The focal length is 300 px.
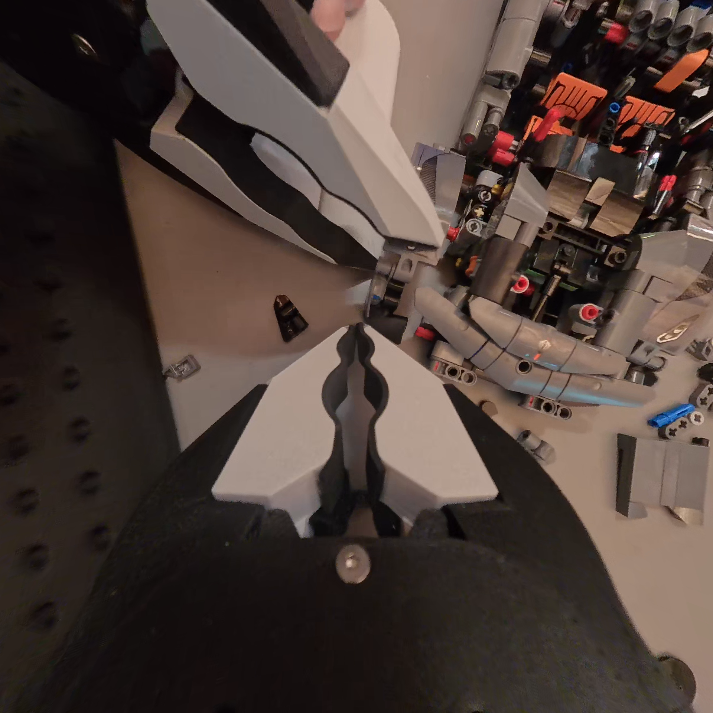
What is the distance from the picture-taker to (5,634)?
112 millimetres

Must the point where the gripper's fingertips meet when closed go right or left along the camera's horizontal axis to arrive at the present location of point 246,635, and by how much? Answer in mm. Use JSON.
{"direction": "left", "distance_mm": 16}

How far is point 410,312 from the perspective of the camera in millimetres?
150

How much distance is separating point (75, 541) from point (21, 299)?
10.1 centimetres

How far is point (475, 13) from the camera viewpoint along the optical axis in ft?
0.596

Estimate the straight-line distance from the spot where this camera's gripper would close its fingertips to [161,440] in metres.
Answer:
0.105

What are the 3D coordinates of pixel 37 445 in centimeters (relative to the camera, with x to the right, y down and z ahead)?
(-12.8, 3.6, 12.0)

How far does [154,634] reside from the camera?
0.137ft

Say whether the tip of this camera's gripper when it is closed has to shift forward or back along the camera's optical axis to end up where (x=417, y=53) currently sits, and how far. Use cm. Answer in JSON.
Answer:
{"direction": "forward", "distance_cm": 2.4}

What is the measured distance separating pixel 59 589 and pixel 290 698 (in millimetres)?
140

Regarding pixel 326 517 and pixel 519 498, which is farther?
pixel 326 517

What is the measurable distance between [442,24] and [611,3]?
92 mm

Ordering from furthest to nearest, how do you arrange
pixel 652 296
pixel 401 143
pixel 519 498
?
pixel 401 143 > pixel 652 296 > pixel 519 498

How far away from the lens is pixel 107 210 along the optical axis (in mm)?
142

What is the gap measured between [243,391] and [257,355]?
0.063 feet

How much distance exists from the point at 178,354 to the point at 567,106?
0.743 ft

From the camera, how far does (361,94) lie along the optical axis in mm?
79

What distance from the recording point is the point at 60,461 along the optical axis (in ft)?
0.394

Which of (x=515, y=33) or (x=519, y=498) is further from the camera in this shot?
(x=515, y=33)

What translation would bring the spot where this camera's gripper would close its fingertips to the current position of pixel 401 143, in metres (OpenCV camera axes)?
(0.025, -0.106, 0.017)

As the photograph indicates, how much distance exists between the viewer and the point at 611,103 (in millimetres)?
137

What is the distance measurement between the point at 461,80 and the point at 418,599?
9.62 inches

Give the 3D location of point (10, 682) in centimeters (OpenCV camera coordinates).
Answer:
(-12.8, 12.0, 11.1)

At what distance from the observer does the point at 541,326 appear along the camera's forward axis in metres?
0.121

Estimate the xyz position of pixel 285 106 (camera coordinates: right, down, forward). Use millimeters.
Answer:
(-18, -64, 76)

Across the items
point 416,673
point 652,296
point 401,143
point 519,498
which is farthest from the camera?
point 401,143

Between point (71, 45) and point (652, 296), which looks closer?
point (71, 45)
